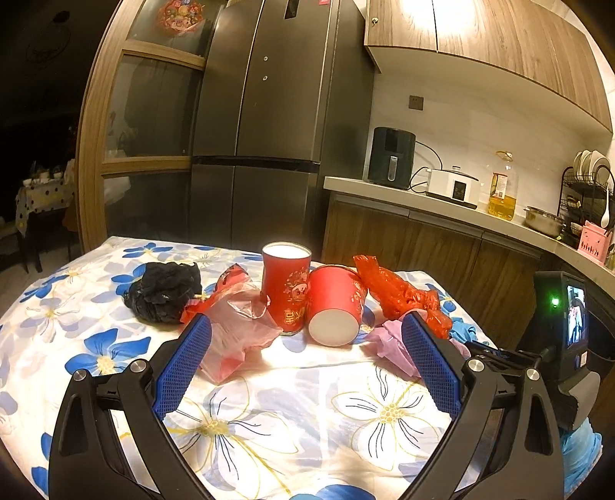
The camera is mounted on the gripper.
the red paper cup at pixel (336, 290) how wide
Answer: 0.057 meters
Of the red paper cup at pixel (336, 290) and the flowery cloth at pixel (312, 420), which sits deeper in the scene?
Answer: The red paper cup
